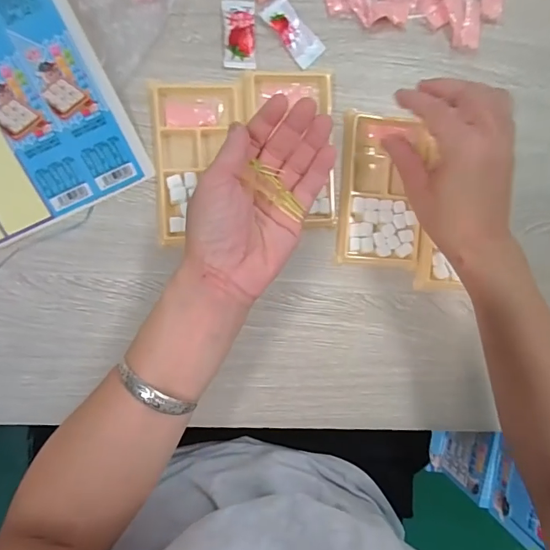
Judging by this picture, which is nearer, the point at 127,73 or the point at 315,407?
the point at 127,73

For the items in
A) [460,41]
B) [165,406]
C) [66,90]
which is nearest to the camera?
[165,406]

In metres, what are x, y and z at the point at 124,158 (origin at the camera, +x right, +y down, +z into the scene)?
(-0.127, -0.099, 0.375)

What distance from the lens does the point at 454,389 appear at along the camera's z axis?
42.9 centimetres

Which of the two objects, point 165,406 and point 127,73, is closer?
point 165,406

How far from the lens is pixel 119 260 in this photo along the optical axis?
382mm

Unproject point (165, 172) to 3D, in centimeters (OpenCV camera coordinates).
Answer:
(-9.3, -8.6, 37.4)

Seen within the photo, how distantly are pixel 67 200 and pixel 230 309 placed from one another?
190 millimetres

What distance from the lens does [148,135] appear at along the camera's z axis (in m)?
0.380

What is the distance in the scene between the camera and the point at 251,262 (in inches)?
11.20

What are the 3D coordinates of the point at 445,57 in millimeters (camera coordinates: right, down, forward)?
(157, -201, 412)

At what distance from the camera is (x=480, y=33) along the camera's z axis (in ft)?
1.353

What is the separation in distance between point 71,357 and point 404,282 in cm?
30.3

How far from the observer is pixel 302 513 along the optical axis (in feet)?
0.951

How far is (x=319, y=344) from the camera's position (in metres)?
0.406

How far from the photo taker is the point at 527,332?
316mm

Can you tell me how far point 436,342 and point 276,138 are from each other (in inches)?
9.82

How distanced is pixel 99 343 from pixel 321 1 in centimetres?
35.5

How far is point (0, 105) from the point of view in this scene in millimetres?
350

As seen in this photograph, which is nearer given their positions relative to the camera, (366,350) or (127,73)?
(127,73)

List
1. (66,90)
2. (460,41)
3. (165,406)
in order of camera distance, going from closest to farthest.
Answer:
1. (165,406)
2. (66,90)
3. (460,41)

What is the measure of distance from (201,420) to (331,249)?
0.632 feet

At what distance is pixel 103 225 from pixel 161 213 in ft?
0.168
